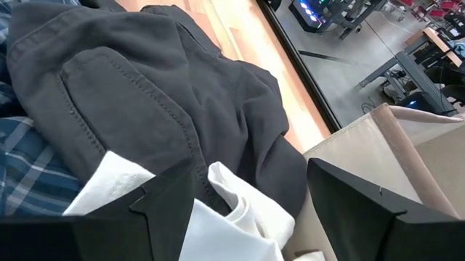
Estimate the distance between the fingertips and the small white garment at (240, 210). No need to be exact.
3 cm
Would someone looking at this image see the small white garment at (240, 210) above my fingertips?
no
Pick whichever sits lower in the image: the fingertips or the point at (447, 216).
the point at (447, 216)
